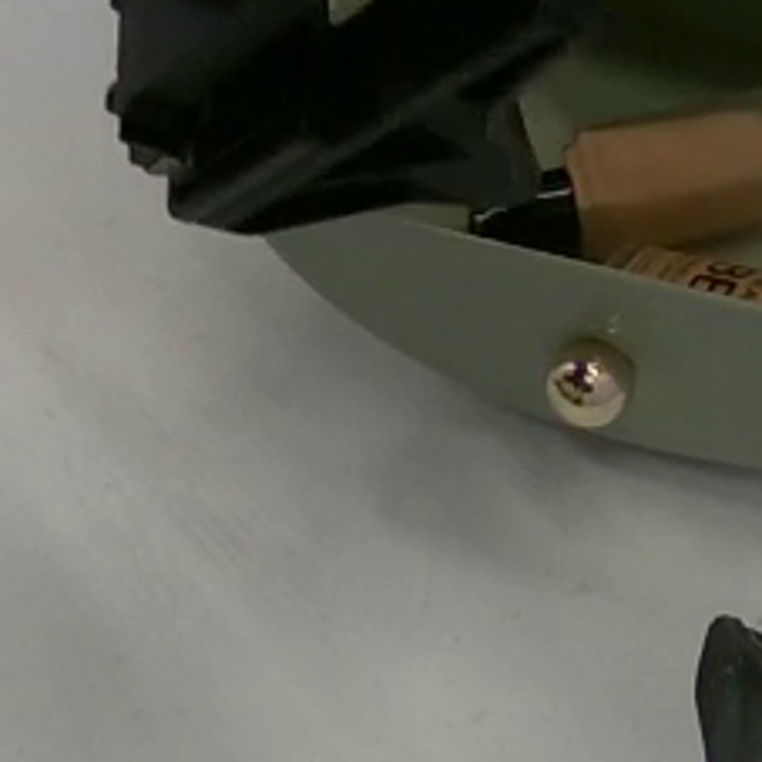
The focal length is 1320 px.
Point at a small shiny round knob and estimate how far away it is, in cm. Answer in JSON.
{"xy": [592, 377], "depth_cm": 33.1}
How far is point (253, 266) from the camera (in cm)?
45.1
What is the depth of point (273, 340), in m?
0.432
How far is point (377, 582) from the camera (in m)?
0.378
